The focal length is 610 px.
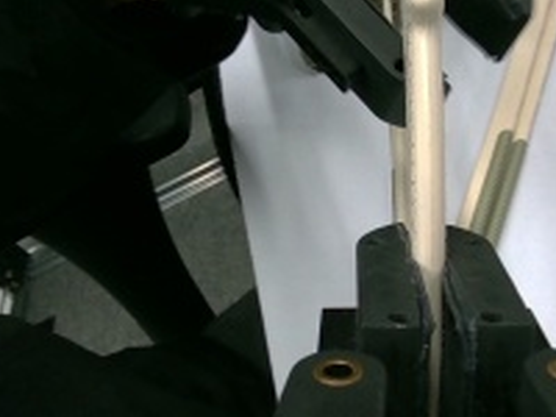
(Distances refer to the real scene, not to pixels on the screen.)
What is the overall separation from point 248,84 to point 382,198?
0.156 m

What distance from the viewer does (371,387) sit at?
6.7cm

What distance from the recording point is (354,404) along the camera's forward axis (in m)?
0.064

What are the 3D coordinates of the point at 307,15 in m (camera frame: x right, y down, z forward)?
(0.007, -0.044, 0.139)

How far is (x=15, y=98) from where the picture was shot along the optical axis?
270 mm

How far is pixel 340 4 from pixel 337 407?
95 millimetres

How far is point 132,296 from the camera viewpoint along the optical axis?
21.08 inches

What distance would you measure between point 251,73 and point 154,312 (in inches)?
9.77

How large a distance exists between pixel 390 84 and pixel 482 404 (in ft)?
0.249

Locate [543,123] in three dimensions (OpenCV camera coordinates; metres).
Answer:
(0.123, -0.040, 0.267)

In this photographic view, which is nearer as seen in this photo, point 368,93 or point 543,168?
point 368,93

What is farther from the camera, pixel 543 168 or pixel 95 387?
pixel 95 387

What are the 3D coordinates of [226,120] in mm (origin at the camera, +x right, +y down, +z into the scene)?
(-30, -55, 393)

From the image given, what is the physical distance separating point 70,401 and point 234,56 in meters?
0.252

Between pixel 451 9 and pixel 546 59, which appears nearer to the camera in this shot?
pixel 451 9

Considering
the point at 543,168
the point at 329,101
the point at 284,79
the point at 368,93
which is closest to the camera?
the point at 368,93

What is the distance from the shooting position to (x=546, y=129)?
264 mm

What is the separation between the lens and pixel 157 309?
55.0 cm

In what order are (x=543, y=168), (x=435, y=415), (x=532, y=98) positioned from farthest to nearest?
1. (x=532, y=98)
2. (x=543, y=168)
3. (x=435, y=415)

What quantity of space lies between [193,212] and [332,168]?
3.949 feet

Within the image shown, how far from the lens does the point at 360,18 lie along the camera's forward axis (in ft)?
0.434

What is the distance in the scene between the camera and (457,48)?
0.330 meters

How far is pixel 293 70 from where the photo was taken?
39.1 cm
